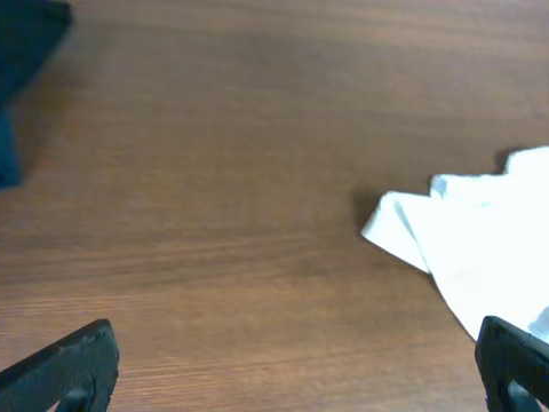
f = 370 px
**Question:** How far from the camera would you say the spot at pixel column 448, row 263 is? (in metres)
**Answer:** 0.316 m

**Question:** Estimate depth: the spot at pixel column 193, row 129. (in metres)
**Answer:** 0.340 m

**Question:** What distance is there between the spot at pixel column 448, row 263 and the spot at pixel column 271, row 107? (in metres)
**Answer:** 0.220 m

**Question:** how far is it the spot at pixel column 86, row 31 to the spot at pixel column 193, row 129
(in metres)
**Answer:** 0.153 m

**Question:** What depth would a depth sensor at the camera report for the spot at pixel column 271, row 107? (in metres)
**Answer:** 0.365 m

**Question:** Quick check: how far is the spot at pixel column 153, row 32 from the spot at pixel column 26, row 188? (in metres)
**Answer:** 0.197 m

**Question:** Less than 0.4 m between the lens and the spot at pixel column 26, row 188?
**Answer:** yep

